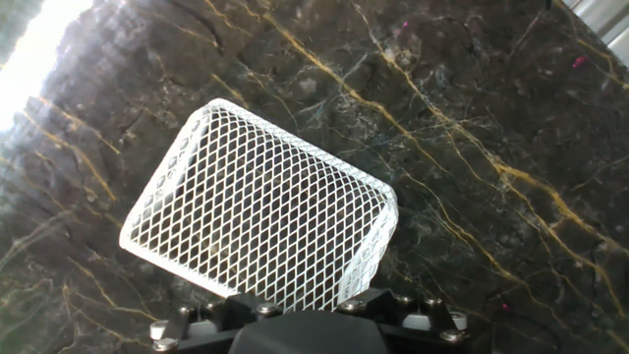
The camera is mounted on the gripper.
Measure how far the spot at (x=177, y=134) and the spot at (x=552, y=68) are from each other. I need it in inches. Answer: 7.6 inches
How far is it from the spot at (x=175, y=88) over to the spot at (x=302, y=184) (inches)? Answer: 3.3 inches
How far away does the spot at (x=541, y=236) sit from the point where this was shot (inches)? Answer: 9.5 inches
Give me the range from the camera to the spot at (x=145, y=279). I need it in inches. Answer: 10.6 inches
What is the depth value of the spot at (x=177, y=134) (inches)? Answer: 9.5 inches
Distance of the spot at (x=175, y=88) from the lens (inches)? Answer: 9.2 inches
